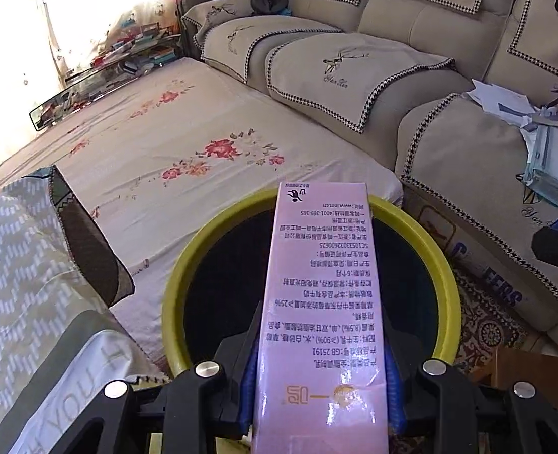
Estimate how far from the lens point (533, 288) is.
25.0 inches from the camera.
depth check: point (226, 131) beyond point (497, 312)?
yes
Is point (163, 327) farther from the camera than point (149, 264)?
no
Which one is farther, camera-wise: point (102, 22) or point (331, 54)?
It would be point (102, 22).
